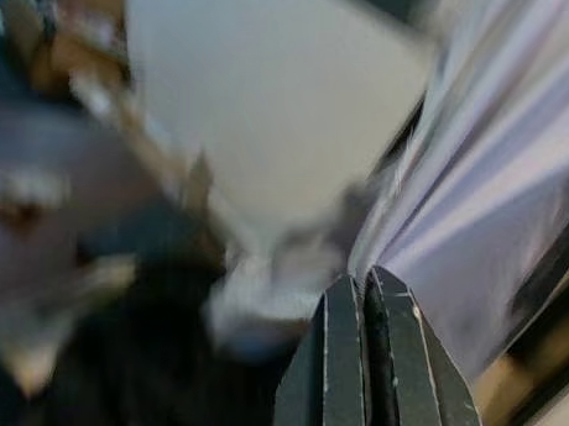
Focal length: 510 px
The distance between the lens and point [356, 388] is 7.2 centimeters.
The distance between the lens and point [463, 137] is 12.1 centimeters.
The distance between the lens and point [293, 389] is 7.3 centimeters.
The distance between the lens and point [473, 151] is 12.1 centimeters.
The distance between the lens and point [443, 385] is 7.1 centimeters.
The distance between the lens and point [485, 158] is 12.2 centimeters.
